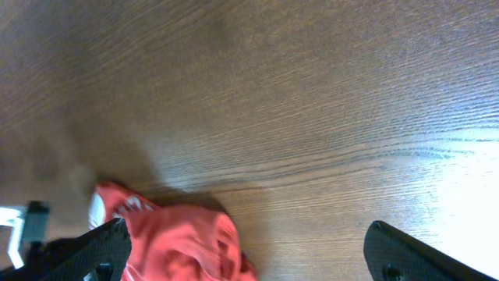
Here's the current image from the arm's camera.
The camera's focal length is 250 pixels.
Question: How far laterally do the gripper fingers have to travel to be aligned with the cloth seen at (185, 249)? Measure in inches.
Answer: Close to 2.7 in left.

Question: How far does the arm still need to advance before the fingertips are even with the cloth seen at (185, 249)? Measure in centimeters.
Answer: I'd say 12.9 cm.

